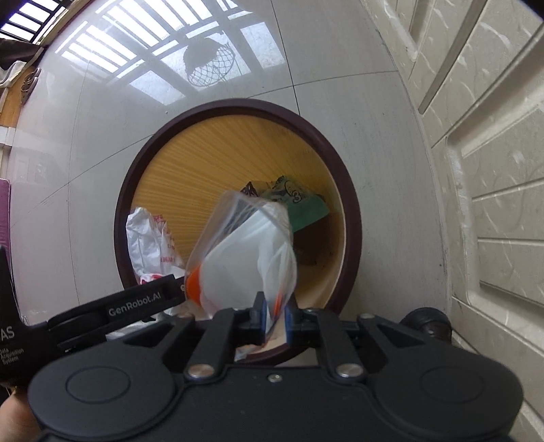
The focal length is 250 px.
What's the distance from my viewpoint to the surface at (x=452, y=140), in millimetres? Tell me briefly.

Seen from the camera, the surface at (x=452, y=140) lies at a depth of 248 millimeters.

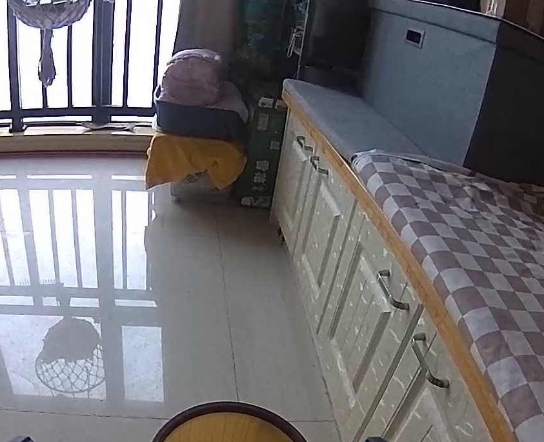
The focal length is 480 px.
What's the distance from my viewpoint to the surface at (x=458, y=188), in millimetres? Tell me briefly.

Seen from the camera, the surface at (x=458, y=188) lies at a depth of 889 millimeters.

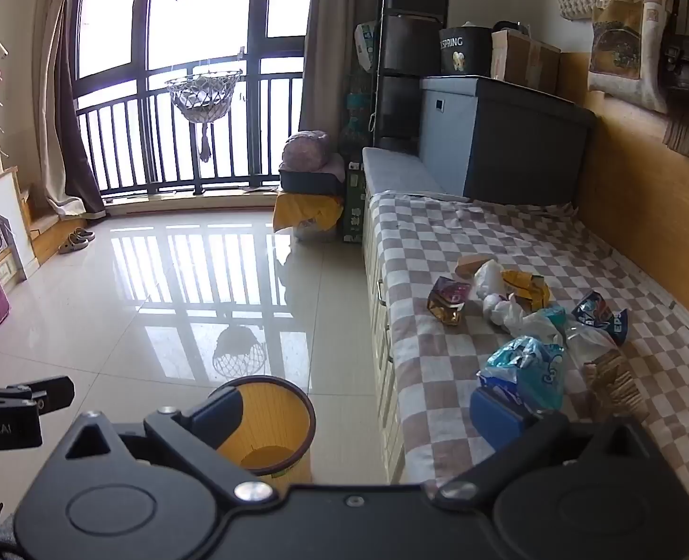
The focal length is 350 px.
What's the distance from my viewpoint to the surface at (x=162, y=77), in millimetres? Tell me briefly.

Seen from the camera, the surface at (x=162, y=77) lies at a depth of 1930 millimeters.

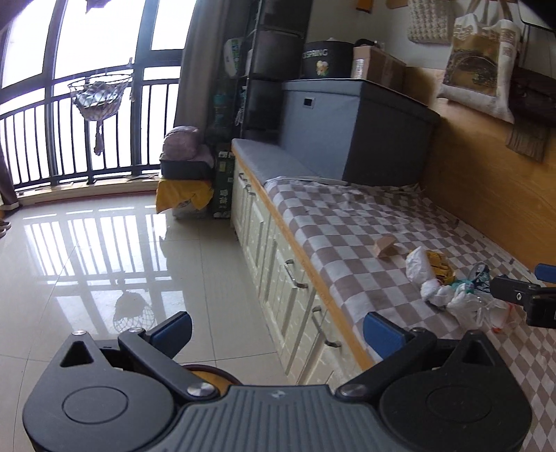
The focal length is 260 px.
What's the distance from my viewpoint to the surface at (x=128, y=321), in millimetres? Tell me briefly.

Seen from the camera, the surface at (x=128, y=321) lies at a depth of 896 millimeters.

